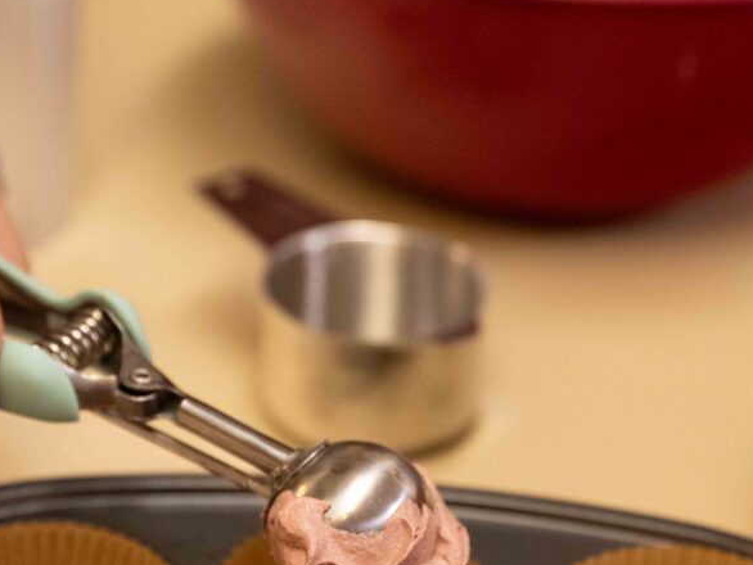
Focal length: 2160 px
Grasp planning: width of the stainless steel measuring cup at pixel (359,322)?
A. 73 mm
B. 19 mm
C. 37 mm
A. 73 mm
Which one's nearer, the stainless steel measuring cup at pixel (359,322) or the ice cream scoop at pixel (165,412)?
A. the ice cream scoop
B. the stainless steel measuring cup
A. the ice cream scoop
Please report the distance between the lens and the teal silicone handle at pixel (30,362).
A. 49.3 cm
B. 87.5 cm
A. 49.3 cm
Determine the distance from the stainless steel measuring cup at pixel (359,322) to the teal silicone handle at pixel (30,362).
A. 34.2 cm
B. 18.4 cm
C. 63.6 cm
B. 18.4 cm
